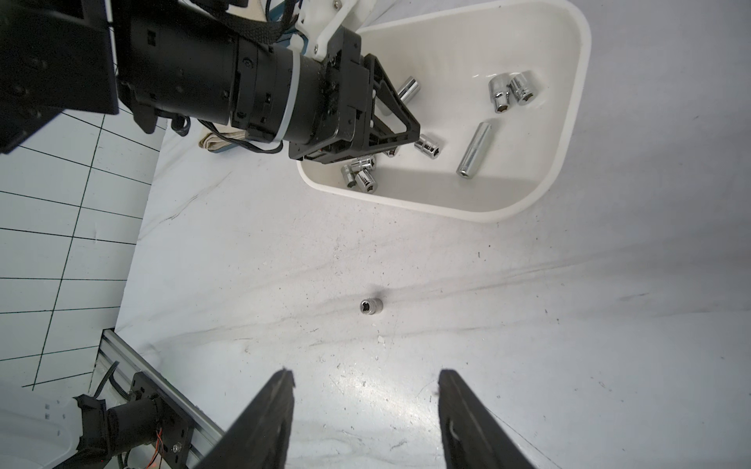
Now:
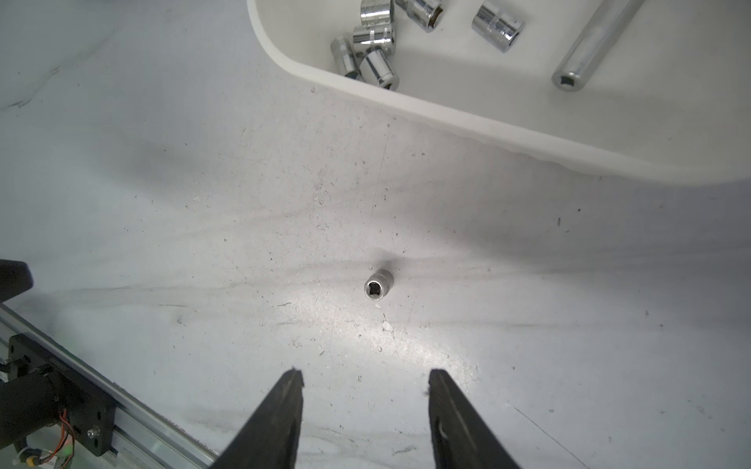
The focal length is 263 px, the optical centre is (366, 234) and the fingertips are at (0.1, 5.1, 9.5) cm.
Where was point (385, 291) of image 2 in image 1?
[374, 310]
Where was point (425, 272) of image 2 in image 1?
[402, 297]
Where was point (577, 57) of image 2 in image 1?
[465, 161]
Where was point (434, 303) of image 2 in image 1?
[409, 318]
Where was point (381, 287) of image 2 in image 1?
[370, 306]
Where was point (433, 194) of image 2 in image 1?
[403, 245]
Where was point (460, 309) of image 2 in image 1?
[426, 321]
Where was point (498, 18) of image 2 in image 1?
[424, 144]
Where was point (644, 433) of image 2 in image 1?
[567, 409]
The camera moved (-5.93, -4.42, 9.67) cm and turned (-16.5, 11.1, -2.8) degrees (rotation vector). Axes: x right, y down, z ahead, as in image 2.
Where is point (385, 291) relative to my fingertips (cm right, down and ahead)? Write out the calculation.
Same point in image 1: (374, 310)
Lens distortion: small
Corrected for the turn = (374, 310) rotated by (16.5, -11.1, 2.8) degrees = (321, 232)
Disparity in x = 321 - 385 = -64 px
Pixels from centre = 321 - 366 = -45 px
Depth = (focal length · move right - pixels from centre · move ahead) / disparity = (263 · (-5.93) - (-45) · 9.67) / (-64) = (-1559.59 - (-435.15)) / (-64) = -1124.44 / (-64) = 17.6 cm
Right of the camera ≈ 1.3 cm
Down from the camera ≈ 3.5 cm
Offset = (right, down, depth) - fingertips = (1.3, 3.5, 17.6) - (0.1, 5.1, 9.5) = (1.2, -1.6, 8.1) cm
Is that point where the fingertips would close? no
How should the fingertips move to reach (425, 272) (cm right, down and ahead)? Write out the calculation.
Same point in image 1: (402, 297)
Lens distortion: small
Corrected for the turn = (402, 297) rotated by (16.5, -11.1, 2.8) degrees = (349, 220)
Disparity in x = 349 - 425 = -76 px
Pixels from centre = 349 - 366 = -17 px
Depth = (focal length · move right - pixels from centre · move ahead) / disparity = (263 · (-5.93) - (-17) · 9.67) / (-76) = (-1559.59 - (-164.39)) / (-76) = -1395.2 / (-76) = 18.4 cm
Right of the camera ≈ 4.2 cm
Down from the camera ≈ 2.5 cm
Offset = (right, down, depth) - fingertips = (4.2, 2.5, 18.4) - (0.1, 5.1, 9.5) = (4.1, -2.6, 8.9) cm
Is that point where the fingertips would close? no
